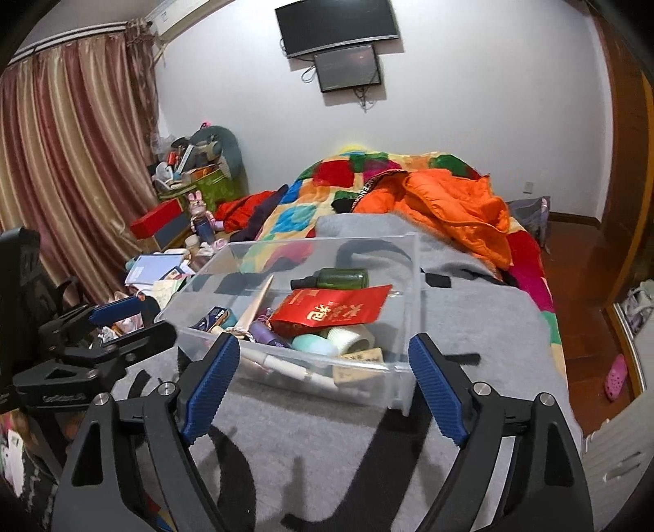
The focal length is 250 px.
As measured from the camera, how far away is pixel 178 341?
0.792ft

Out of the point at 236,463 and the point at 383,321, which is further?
the point at 383,321

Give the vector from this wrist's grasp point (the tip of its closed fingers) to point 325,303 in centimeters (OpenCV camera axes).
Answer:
(0.2, -0.4, 12.3)

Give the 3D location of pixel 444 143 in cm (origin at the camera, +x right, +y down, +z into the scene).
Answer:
(81.9, -86.0, 139.7)

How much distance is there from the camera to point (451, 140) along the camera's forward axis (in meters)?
1.365

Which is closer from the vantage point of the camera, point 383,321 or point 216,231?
point 383,321

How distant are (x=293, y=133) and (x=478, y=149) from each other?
131.9 cm

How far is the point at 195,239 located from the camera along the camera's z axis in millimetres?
1128

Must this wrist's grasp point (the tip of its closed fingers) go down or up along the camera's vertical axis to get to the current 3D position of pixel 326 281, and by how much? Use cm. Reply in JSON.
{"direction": "up", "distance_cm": 2.5}

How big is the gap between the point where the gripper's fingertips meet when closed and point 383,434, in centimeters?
11.0

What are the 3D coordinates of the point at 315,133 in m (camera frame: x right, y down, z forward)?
(-0.049, -0.981, 1.605)

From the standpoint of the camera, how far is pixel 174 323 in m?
0.251

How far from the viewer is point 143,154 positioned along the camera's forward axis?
1.556 metres

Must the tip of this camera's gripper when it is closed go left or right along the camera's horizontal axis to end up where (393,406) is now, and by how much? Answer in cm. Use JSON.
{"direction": "right", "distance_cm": 5.6}

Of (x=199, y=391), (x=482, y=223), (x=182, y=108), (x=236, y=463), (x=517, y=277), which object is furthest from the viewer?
(x=182, y=108)

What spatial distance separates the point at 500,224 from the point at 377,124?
1.343 m

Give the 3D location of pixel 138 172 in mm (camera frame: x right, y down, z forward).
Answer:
(-1451, -785, 1489)

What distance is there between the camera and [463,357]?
0.639ft

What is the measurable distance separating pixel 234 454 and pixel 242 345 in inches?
4.01

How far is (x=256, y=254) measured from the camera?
33.3 centimetres

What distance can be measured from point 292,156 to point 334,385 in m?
1.860

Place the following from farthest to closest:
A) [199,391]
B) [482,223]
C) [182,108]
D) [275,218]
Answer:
[182,108], [275,218], [482,223], [199,391]

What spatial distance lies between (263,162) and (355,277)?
1865 mm

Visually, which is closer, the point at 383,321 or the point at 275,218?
the point at 383,321

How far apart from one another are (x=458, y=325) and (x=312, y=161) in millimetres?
1770

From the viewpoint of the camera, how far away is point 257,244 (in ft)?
1.057

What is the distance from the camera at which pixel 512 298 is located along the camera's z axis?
0.800ft
